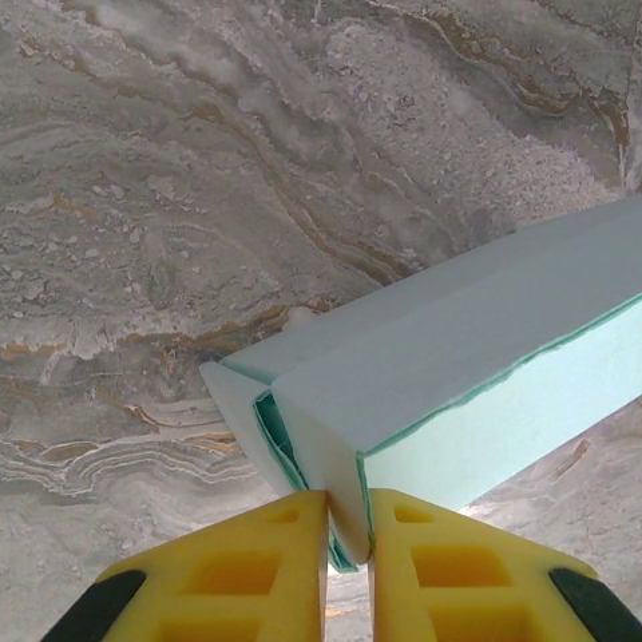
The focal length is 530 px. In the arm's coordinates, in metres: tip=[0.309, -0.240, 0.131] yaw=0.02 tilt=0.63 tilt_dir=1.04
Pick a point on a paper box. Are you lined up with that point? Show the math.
Paper box: pixel (506, 335)
Spot straight below the gripper: (345, 519)
Error right in the image ≈ 0.034 m
Error up in the image ≈ 0.033 m
Image right, in the arm's axes = (cos(yaw), sin(yaw)) = (cos(0.02), sin(0.02)) = (1.000, 0.020)
Image up, in the arm's axes = (-sin(yaw), cos(yaw)) = (-0.020, 1.000)
Move = error right * image right + error up * image up = 0.034 * (1.000, 0.020) + 0.033 * (-0.020, 1.000) = (0.033, 0.034) m
Goal = tip + move = (0.309, -0.240) + (0.033, 0.034) = (0.342, -0.206) m
Length of the move = sqrt(0.033^2 + 0.034^2) = 0.047 m
Lined up (within 0.02 m)? 0.047 >= 0.02, so no
